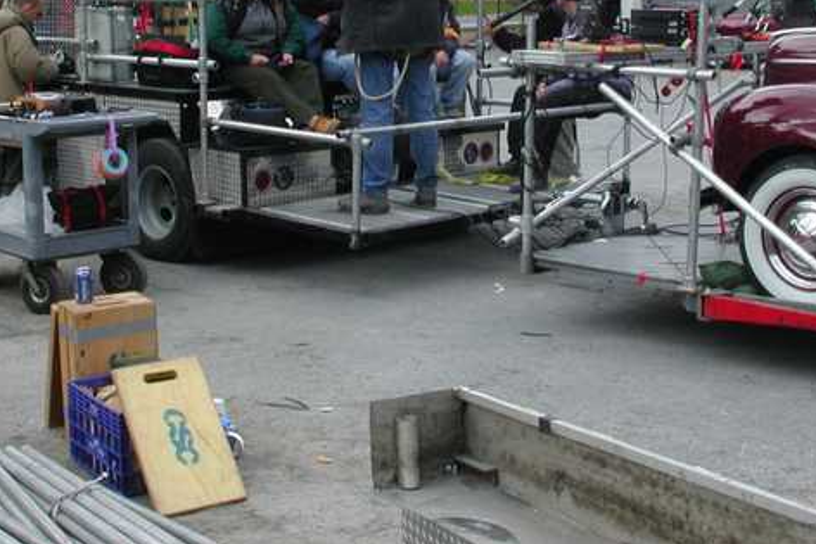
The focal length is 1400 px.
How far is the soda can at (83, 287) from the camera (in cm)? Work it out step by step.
Edges: (85, 265), (85, 304)
Physical size ≈ 16.6 cm
Size in the image = 304 − 265 = 39 px
Depth = focal length × physical size / size in the image = 1400 × 16.6 / 39 = 595.9 cm
